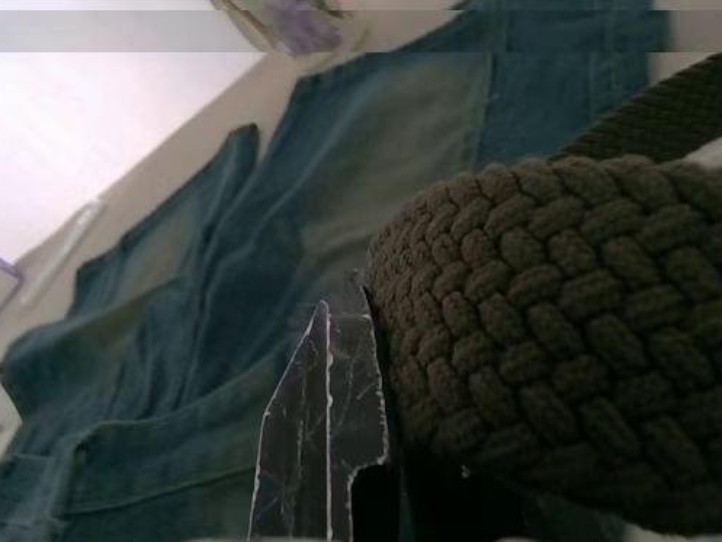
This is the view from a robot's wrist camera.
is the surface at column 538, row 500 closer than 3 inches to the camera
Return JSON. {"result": true}
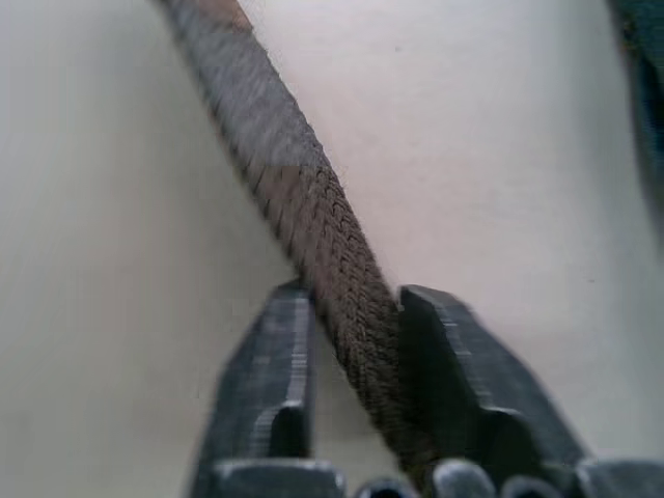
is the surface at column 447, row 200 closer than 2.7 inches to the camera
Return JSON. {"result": false}
